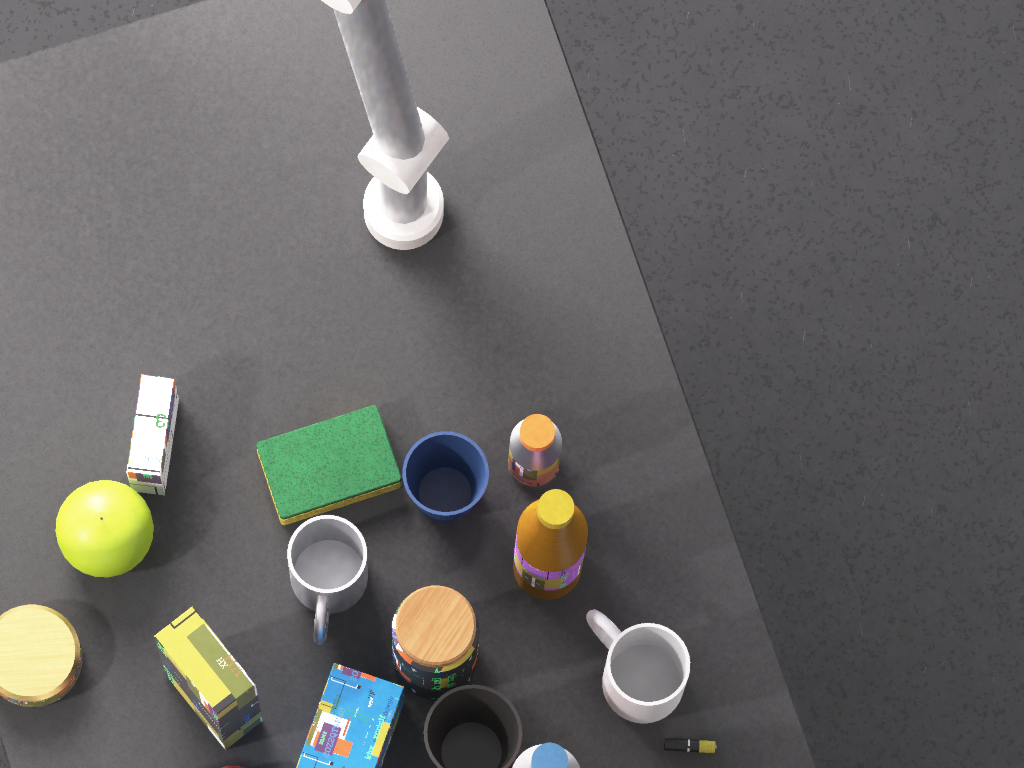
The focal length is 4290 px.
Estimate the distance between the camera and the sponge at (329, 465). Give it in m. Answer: ~3.73 metres
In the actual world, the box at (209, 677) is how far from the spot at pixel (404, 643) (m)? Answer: ~0.17 metres
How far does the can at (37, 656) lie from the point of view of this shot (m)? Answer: ~3.68 metres
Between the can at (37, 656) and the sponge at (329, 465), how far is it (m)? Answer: ~0.30 metres
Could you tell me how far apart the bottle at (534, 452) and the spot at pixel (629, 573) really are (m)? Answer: ~0.16 metres
